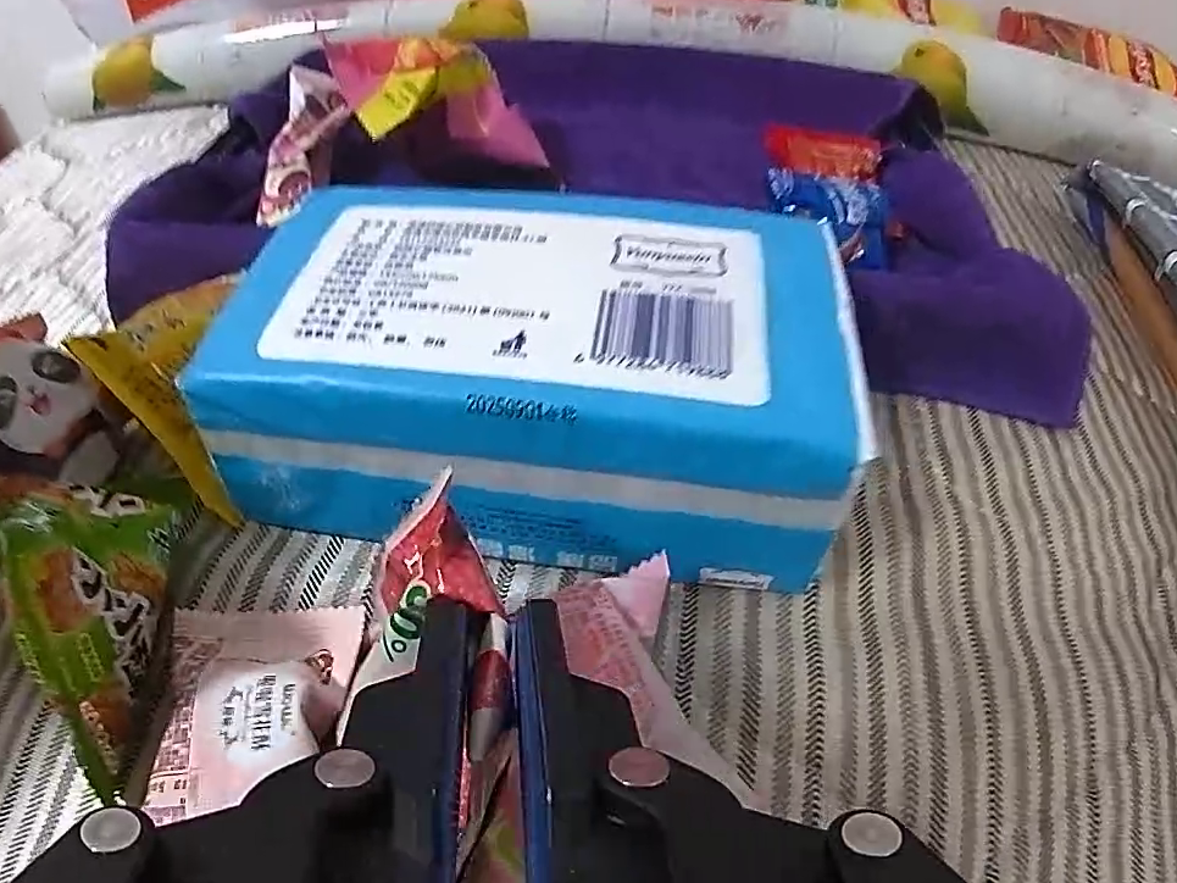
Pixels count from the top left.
Question: The fruit-printed roll is not as close as the blue tissue pack to which side edge of the photo, right or left?
Answer: Left

Question: If the frame were rotated by two half-turns, where would the pale pink packet at (245, 698) sit relative to the blue tissue pack, right or left?
Answer: Left

Question: If a robot mixed up left and right and fetched what it thought was the right one of the green packet at (87, 612) and the fruit-printed roll in this image, which would it bring, the fruit-printed roll or the green packet at (87, 612)?
Answer: The green packet

Question: If objects in the photo were listed from top to bottom, which of the pale pink packet at (245, 698) or the blue tissue pack would come later?
Answer: The pale pink packet

Question: To move the pale pink packet at (245, 698) away from the middle of the image, do I slide it right or left?
Answer: Left

